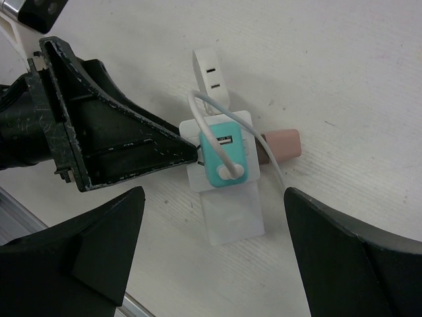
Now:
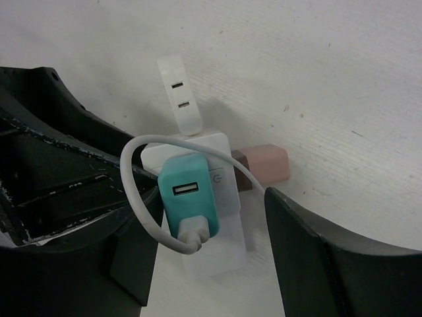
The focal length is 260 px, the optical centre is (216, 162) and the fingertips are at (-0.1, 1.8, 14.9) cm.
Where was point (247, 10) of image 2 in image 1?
[239, 23]
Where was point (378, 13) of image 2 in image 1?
[344, 27]
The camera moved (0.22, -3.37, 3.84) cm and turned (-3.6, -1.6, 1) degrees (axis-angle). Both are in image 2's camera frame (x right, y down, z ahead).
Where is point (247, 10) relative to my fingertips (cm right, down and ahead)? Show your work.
In image 1: (239, 23)
Lens distortion: small, but the point shifts too little to triangulate reliably
Depth ≈ 24.8 cm
Right of the camera ≈ 3.0 cm
Down from the camera ≈ -14.7 cm
From the fingertips = (right, down, depth) − fingertips = (3.0, -14.7, 24.8) − (-0.1, 1.8, 14.9) = (3.1, -16.5, 9.9) cm
Would the fingertips close on that exact spot? no
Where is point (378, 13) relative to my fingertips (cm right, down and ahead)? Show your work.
In image 1: (344, 27)
Lens distortion: small
Corrected for the turn = (344, 27) rotated by (3.6, 1.6, -1) degrees = (355, 1)
Parallax in x = 355 − 378 = -23 px
Pixels from centre = 355 − 216 = 139 px
Depth = (focal length × move right − pixels from centre × move ahead) ÷ parallax = (260 × 0.22 − 139 × 3.84) ÷ (-23) = (57.2 − 533.76) ÷ (-23) = -476.56 ÷ (-23) = 20.7 cm
Right of the camera ≈ 13.1 cm
Down from the camera ≈ -12.0 cm
From the fingertips = (right, down, depth) − fingertips = (13.1, -12.0, 20.7) − (-0.1, 1.8, 14.9) = (13.2, -13.8, 5.8) cm
Would the fingertips close on that exact spot? no
